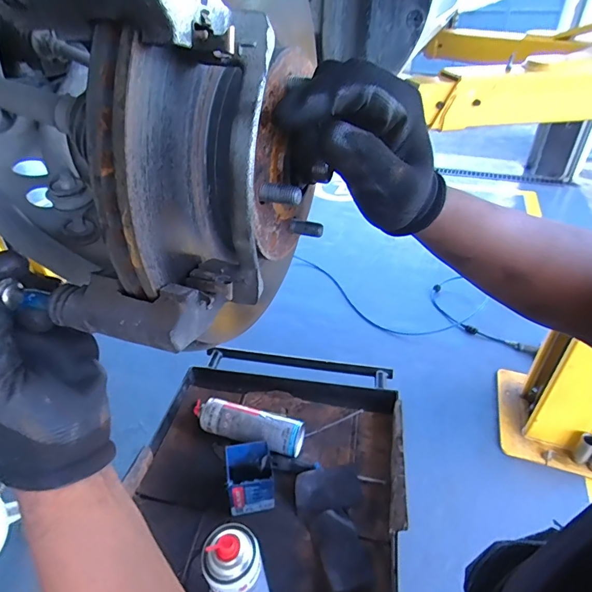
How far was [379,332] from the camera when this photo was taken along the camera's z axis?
7.034 feet

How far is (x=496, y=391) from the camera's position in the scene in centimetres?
181.3

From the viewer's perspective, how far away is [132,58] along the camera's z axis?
0.535 ft

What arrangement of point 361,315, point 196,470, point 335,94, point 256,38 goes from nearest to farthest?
point 256,38 < point 335,94 < point 196,470 < point 361,315

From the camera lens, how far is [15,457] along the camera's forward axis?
22.6 cm

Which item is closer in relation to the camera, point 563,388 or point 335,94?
point 335,94

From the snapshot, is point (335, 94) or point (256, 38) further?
point (335, 94)

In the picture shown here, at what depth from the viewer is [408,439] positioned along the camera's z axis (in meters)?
1.641

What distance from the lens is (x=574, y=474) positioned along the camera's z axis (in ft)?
4.834

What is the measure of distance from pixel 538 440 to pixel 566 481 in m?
0.162

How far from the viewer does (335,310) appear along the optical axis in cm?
231.6

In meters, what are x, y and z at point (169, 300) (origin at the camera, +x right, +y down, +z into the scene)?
(-0.064, 0.002, 0.205)

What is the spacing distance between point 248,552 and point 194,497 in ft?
0.841

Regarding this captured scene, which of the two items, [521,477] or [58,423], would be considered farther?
[521,477]

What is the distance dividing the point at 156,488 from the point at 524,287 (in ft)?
2.177

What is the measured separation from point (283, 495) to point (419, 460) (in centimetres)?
105.6

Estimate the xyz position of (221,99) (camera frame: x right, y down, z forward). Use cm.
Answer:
(-4.1, -10.9, 22.3)

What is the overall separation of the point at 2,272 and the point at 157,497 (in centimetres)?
58.9

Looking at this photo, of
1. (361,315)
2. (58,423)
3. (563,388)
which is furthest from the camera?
(361,315)

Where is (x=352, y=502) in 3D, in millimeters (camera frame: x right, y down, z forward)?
(96, 347, 677)

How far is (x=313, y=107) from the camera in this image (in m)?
0.213

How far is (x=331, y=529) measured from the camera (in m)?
0.628

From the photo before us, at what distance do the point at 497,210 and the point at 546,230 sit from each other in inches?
1.81
